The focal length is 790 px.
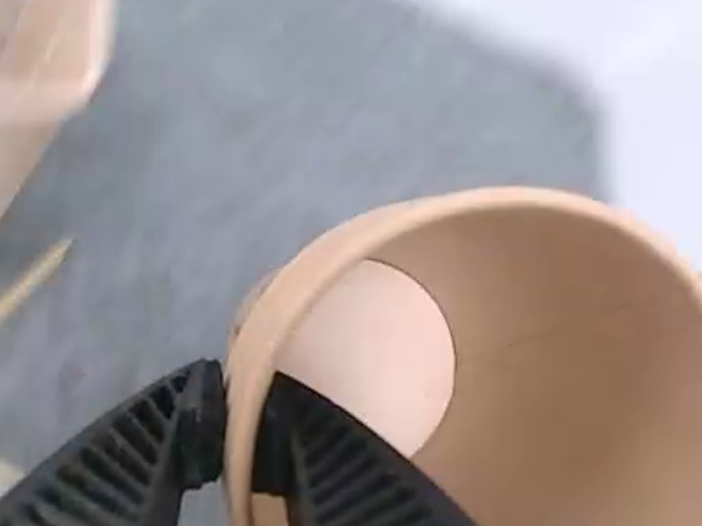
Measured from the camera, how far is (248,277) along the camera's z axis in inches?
15.36

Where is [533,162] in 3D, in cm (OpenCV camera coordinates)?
(13.1, -7.2, 57.8)

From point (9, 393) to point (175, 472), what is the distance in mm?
221

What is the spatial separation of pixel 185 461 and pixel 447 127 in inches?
17.52

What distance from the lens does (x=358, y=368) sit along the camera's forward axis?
7.81 inches

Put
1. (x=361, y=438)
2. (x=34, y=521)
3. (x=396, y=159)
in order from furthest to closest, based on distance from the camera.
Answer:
(x=396, y=159), (x=361, y=438), (x=34, y=521)

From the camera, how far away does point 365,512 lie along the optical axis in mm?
98

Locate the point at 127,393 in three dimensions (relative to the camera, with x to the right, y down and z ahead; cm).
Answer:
(-9.4, 5.5, 32.9)

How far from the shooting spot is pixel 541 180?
0.576 m

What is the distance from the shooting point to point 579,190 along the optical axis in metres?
0.599

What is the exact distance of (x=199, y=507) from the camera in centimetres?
32.9

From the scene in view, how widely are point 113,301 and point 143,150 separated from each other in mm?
82

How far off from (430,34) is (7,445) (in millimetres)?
399

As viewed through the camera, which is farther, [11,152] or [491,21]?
[491,21]

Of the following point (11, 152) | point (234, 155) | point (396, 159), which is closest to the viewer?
point (11, 152)

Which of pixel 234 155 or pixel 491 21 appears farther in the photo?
pixel 491 21

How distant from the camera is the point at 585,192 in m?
0.603

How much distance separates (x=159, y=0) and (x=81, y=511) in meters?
0.380

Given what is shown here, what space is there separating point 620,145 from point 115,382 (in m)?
0.458

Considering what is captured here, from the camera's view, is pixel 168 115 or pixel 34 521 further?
pixel 168 115

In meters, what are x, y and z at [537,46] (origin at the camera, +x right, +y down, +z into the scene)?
(0.143, -0.167, 0.623)

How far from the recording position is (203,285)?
14.68 inches

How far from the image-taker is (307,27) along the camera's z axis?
488 mm
